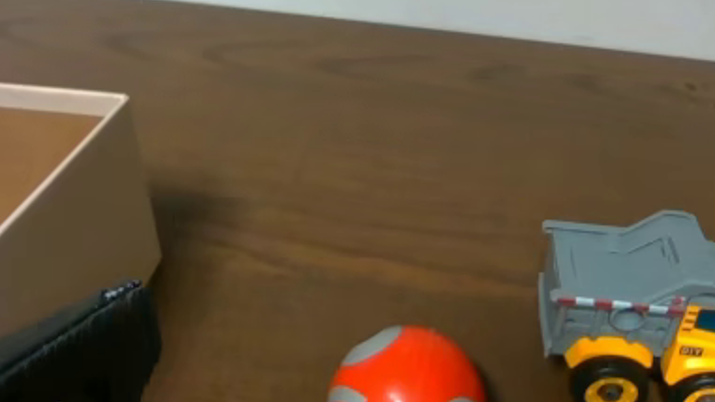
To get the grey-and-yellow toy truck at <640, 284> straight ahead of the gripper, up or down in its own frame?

down

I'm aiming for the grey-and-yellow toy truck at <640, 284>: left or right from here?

right

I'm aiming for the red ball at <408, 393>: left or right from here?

left

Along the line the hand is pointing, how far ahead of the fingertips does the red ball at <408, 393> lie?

about 7.8cm

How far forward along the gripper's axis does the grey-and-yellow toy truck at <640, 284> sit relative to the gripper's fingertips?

about 12.5cm

